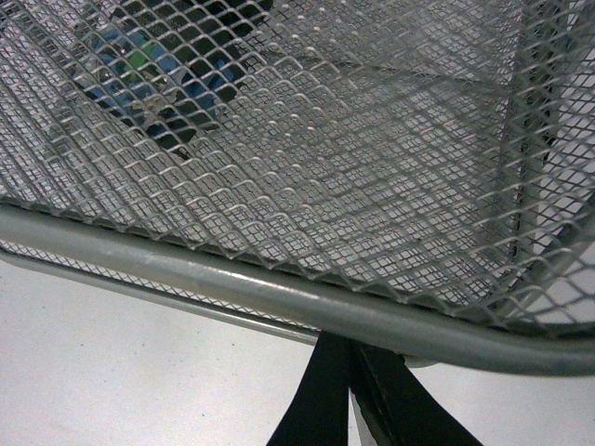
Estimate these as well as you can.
**Question:** distance camera the surface at (x=223, y=251)
**Answer:** Around 80 mm.

**Question:** Depth estimate for the surface at (x=190, y=344), please.
**Answer:** Around 188 mm.

**Question:** the camera and the surface at (x=495, y=363) less than 90 mm apart?
**Answer:** Yes.

**Question:** Figure out whether the surface at (x=122, y=379) or the surface at (x=235, y=267) is nearer the camera.
**Answer:** The surface at (x=235, y=267).

